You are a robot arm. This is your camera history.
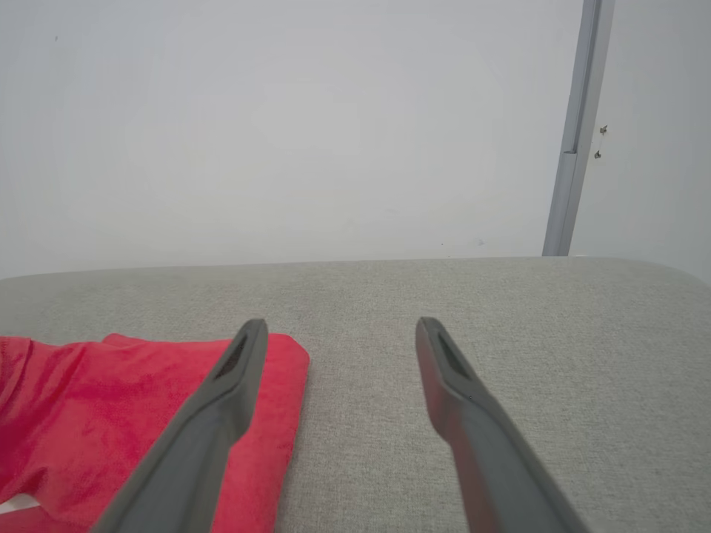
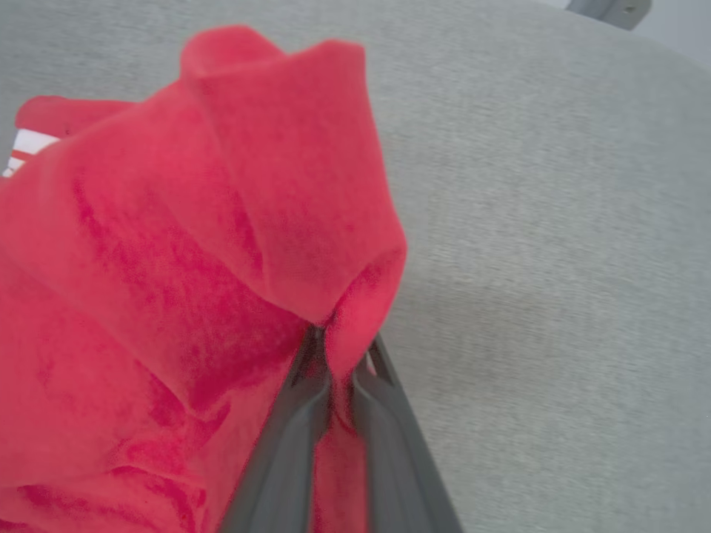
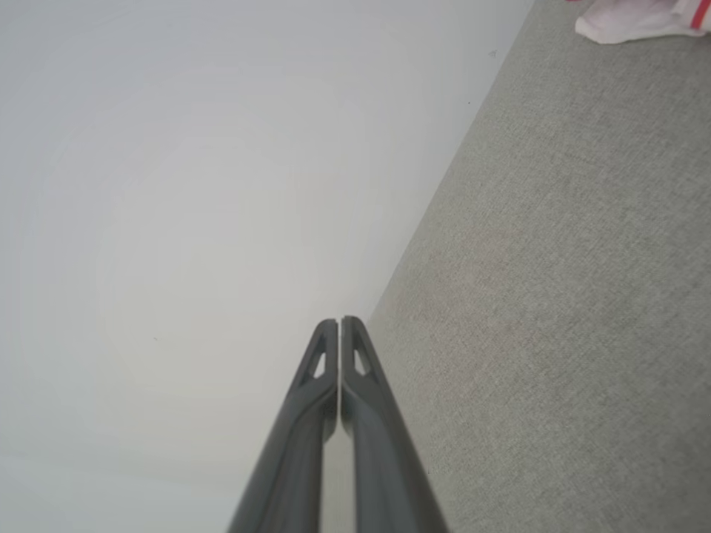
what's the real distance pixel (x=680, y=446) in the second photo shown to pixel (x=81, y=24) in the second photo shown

My estimate is 43.0 cm.

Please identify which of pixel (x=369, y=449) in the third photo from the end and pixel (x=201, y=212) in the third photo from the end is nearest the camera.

That would be pixel (x=369, y=449) in the third photo from the end.

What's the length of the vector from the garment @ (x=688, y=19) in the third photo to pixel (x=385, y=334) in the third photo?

Around 32.9 cm.

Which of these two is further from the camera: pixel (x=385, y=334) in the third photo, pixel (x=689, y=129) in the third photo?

It's pixel (x=385, y=334) in the third photo.

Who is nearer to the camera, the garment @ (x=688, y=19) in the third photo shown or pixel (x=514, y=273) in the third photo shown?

That would be the garment @ (x=688, y=19) in the third photo shown.

